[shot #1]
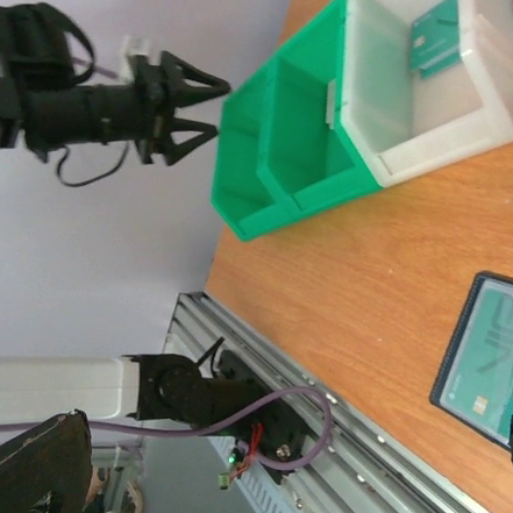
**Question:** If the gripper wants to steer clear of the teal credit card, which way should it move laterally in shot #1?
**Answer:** Left

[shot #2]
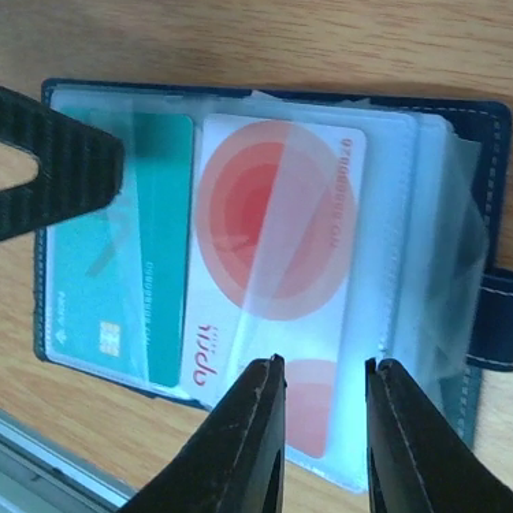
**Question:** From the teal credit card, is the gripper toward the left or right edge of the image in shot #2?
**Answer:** Right

